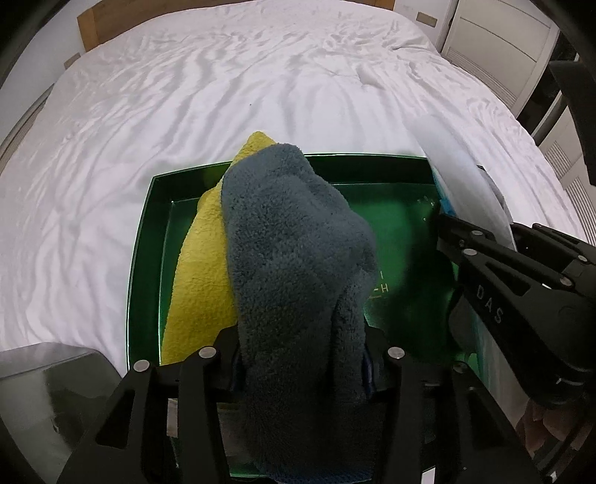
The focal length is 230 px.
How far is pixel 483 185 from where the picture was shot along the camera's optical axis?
110mm

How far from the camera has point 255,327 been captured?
7.5 centimetres

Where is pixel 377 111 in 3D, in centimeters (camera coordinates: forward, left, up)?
(21.8, -8.9, 16.0)

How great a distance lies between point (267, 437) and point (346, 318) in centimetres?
5.6

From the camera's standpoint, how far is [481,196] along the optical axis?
0.11 meters

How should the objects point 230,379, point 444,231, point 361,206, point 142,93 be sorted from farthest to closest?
1. point 142,93
2. point 361,206
3. point 444,231
4. point 230,379

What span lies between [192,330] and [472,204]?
0.18 meters

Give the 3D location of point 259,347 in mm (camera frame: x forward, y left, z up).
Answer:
(74, 14, -34)

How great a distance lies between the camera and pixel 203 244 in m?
0.10

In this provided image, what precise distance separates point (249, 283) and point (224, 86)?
29.7 cm

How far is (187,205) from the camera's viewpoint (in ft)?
0.50

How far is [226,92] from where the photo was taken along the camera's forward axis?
0.23m

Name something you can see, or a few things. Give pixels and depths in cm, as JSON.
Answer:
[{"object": "green tray", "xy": [143, 231], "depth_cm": 11.7}, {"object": "yellow towel", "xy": [201, 268], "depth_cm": 9.3}, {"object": "dark grey fluffy towel", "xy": [294, 253], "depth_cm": 7.8}]

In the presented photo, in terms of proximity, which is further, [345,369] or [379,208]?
[379,208]

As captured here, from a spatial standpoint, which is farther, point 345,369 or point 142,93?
point 142,93

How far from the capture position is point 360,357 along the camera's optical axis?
0.07m

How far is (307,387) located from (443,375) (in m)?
0.05

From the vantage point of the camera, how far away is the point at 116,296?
112 mm
